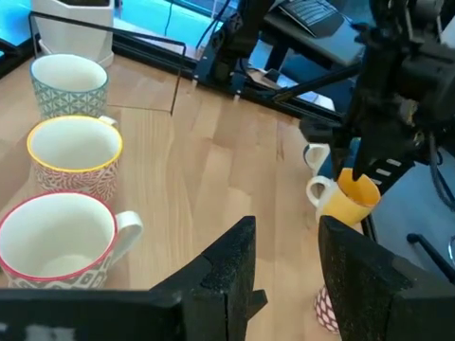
Prompt: Which way, up or down in its own camera frame, should the end effector shift to point directly at the red-rimmed white ceramic mug seen at (60, 242)?
Response: Move down in the image.

Prompt: How far forward, along the gripper's axis, is the green-and-white patterned mug seen at (70, 80) from the tips of the jaws?
Response: Looks like 31.8 centimeters.

Prompt: What's the approach-axis offset to the white handle seen at (127, 218) from the fingertips?
Response: Around 16.5 centimeters to go.

